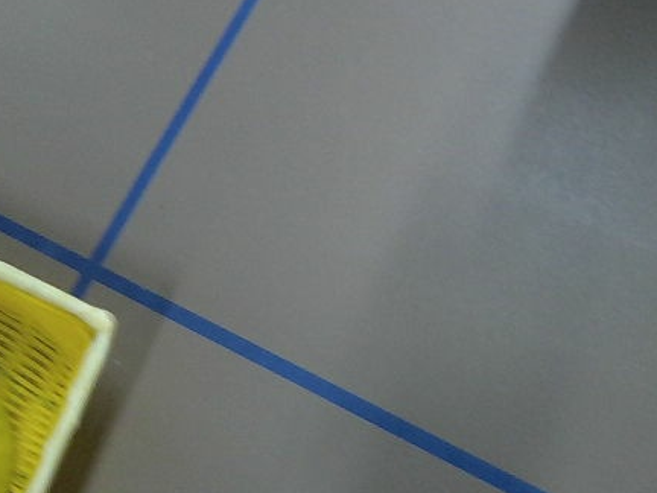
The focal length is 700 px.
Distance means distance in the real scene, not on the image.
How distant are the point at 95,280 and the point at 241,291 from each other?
3.93 inches

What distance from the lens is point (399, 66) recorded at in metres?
0.475

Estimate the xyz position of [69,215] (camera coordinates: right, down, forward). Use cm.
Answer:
(-17.6, -2.1, 48.9)

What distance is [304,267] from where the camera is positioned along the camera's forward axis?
1.468ft

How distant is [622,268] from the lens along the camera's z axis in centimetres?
41.0

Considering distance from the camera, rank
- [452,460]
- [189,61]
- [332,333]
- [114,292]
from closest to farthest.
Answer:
[452,460] → [332,333] → [114,292] → [189,61]

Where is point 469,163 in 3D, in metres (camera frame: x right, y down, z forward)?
(0.091, -0.053, 0.446)

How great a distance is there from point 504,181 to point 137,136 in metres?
0.254

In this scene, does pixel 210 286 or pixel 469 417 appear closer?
pixel 469 417

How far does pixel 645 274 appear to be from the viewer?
407mm

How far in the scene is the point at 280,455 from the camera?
0.415 meters

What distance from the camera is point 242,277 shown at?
45.3 cm

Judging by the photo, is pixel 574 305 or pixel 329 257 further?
pixel 329 257

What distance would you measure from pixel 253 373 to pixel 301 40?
233mm

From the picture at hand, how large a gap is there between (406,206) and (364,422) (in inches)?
5.34

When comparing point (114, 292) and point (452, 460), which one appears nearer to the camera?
point (452, 460)

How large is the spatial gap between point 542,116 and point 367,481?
0.823ft

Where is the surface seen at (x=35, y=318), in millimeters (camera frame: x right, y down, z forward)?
(-174, 43, 431)

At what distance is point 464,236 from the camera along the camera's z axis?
0.434 metres

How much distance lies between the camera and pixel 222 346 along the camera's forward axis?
442 millimetres

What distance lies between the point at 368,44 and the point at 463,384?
0.783 feet

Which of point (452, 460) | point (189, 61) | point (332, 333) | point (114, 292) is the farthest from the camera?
point (189, 61)

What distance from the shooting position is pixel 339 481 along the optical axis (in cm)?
40.5
